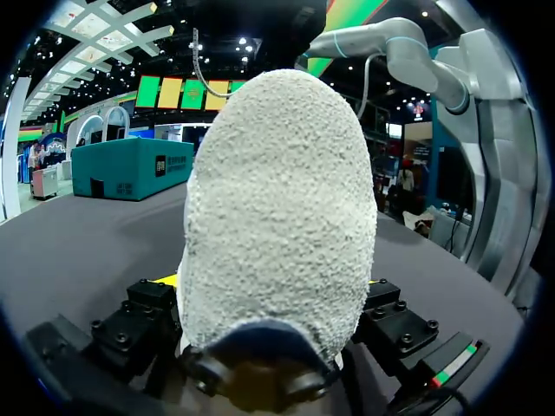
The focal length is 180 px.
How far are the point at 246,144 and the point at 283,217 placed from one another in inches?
0.91

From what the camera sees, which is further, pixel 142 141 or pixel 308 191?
pixel 142 141

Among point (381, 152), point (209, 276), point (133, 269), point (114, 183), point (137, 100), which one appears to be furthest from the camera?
point (137, 100)

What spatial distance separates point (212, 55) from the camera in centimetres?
412.4

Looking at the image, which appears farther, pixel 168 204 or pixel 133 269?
pixel 168 204

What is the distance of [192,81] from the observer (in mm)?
4451

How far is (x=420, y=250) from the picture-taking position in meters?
0.222

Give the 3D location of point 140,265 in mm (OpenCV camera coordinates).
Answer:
(-127, 59, 142)

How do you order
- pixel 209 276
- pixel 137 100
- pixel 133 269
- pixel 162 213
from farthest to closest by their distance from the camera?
pixel 137 100 > pixel 162 213 > pixel 133 269 > pixel 209 276

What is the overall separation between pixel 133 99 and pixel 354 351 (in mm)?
6795

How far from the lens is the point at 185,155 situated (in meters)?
0.573

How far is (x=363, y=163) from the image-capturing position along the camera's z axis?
0.178 ft

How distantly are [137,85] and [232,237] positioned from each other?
6.975m

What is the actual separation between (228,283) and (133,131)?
648.6 centimetres

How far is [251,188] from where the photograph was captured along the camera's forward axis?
0.160 ft

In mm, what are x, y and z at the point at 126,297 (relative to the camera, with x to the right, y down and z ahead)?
(-113, 72, 98)

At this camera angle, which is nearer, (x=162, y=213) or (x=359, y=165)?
(x=359, y=165)

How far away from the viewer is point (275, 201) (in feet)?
0.158

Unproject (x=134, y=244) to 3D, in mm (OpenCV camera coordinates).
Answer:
(-163, 47, 175)

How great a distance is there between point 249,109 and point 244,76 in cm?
632.0

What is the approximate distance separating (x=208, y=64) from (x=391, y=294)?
21.490 feet

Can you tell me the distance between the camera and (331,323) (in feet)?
0.149

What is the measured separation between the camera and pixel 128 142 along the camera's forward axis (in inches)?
11.47
